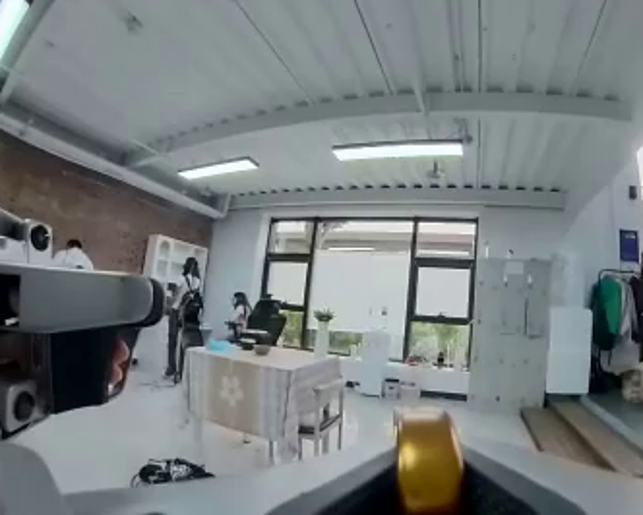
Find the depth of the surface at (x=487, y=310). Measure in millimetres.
It's roughly 2681mm from the lens.
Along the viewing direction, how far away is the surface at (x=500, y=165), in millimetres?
2652mm, roughly.
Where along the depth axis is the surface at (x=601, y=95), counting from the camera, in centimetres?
Somewhere near 133.8cm.
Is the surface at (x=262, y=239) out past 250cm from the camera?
Yes.
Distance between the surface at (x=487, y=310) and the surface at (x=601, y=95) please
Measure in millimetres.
About 2279mm apart.
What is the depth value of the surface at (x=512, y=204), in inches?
The camera is 116.9in from the surface at (x=512, y=204).
